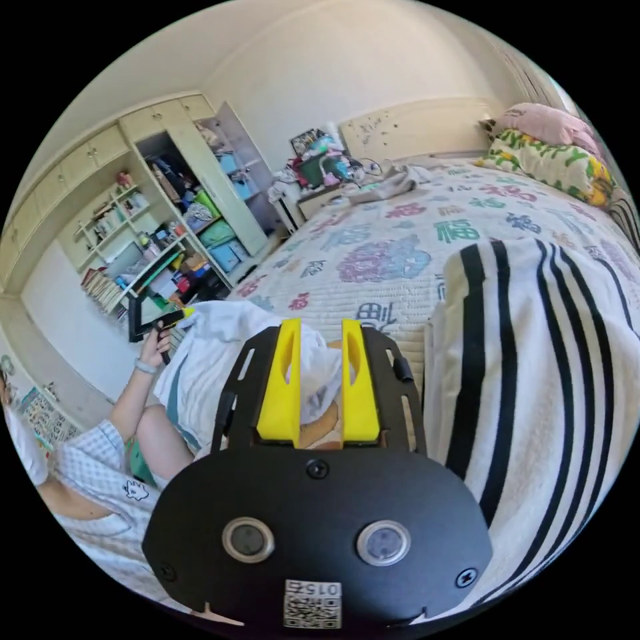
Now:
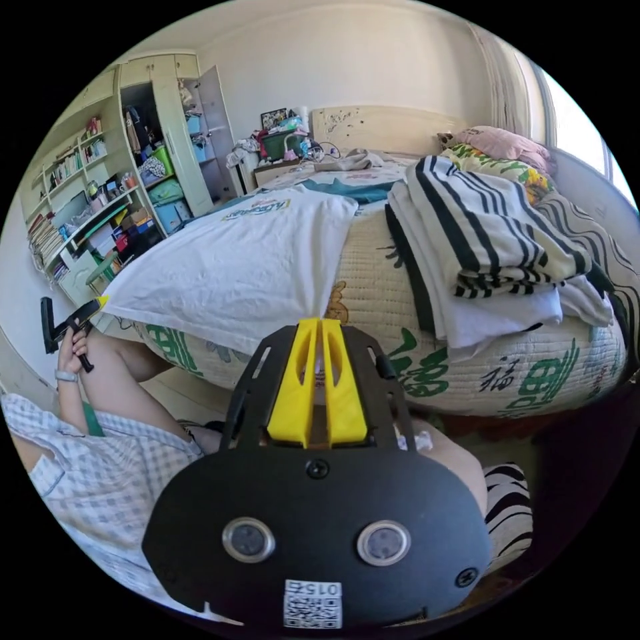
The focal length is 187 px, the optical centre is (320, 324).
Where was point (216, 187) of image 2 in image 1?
[267, 221]
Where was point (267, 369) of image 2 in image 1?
on the gripper
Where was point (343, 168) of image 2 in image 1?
[383, 196]
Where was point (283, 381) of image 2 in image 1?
moved
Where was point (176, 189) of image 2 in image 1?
[226, 229]
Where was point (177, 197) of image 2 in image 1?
[229, 237]
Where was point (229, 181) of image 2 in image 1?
[277, 214]
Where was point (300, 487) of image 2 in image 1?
on the gripper
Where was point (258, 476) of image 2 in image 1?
on the gripper
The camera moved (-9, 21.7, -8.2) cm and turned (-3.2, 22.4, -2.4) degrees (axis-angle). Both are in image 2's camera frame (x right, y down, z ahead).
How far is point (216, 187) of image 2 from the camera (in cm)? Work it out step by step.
Same point in image 1: (267, 221)
Lens distortion: too large to triangulate
Depth ~ 190.8 cm
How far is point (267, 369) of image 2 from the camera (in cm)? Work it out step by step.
Same point in image 1: it moves with the camera, so can't triangulate
Depth ~ 8.1 cm
